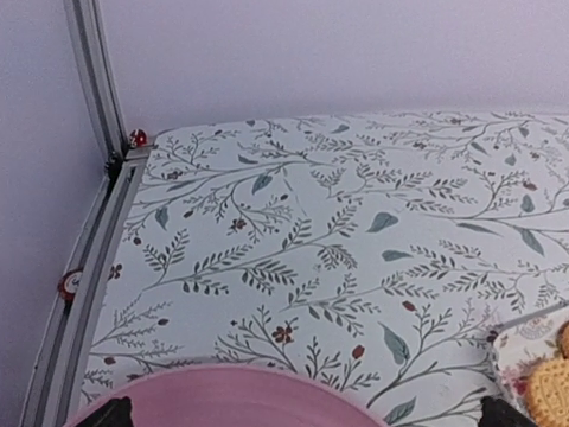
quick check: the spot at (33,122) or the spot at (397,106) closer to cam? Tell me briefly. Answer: The spot at (33,122), I think.
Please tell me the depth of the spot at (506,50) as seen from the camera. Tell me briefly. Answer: 46.5 cm.
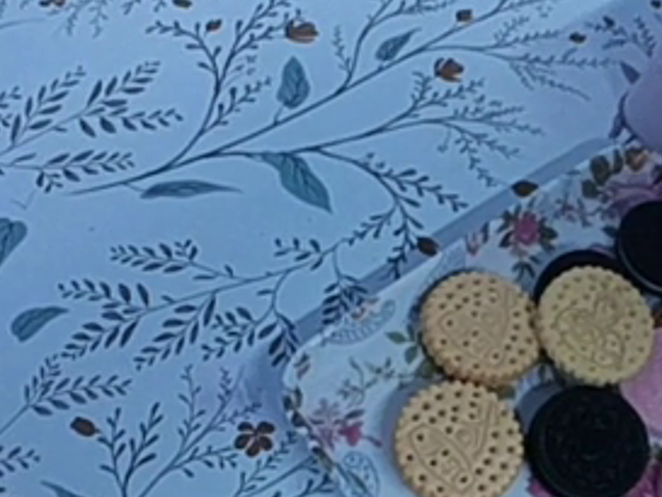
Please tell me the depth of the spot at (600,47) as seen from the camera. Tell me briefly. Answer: 41.7 cm.
